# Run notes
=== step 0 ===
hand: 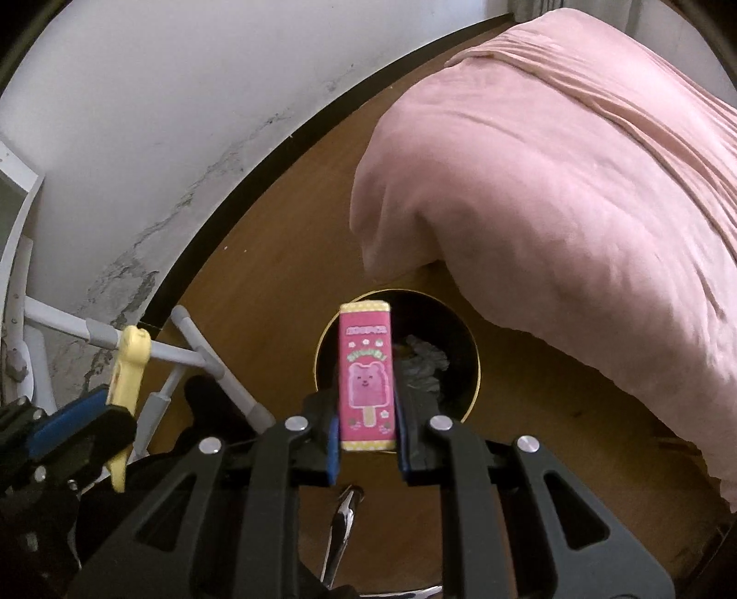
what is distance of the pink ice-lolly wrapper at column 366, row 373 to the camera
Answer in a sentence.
The depth of the pink ice-lolly wrapper at column 366, row 373 is 3.5 inches.

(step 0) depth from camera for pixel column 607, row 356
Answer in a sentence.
The z-distance from the camera to pixel column 607, row 356 is 10.7 inches.

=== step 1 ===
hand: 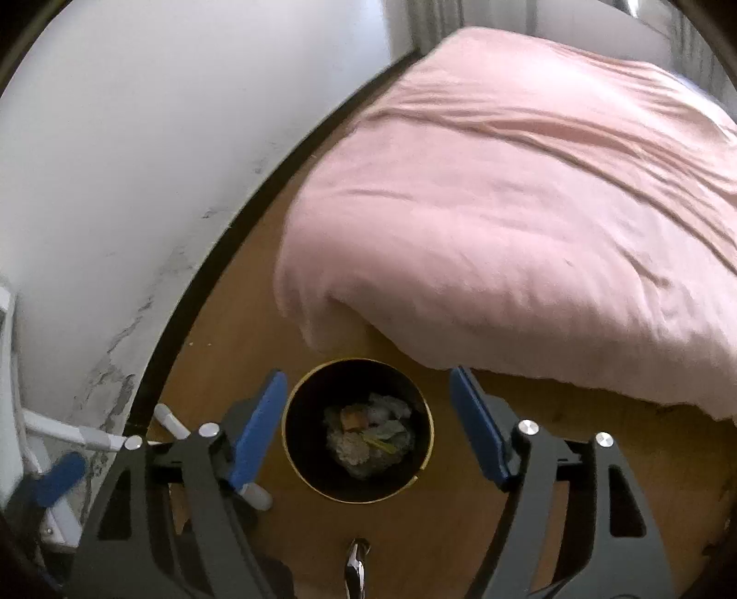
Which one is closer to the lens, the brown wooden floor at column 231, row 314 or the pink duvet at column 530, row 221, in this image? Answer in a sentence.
Between the brown wooden floor at column 231, row 314 and the pink duvet at column 530, row 221, the lens is nearest to the pink duvet.

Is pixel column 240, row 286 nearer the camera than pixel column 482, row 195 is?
No.

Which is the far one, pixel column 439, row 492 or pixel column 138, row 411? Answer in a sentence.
Between pixel column 439, row 492 and pixel column 138, row 411, the one lying at greater depth is pixel column 138, row 411.

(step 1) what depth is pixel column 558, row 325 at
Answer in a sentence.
Looking through the camera, pixel column 558, row 325 is about 10.2 inches away.

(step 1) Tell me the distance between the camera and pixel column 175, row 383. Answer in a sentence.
The picture puts pixel column 175, row 383 at a depth of 30.2 inches.

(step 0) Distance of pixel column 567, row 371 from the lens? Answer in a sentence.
The camera sees pixel column 567, row 371 at a depth of 21.4 inches.

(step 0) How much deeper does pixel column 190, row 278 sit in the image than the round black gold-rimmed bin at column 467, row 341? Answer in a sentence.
How much farther pixel column 190, row 278 is than the round black gold-rimmed bin at column 467, row 341 from the camera: 16.1 inches.

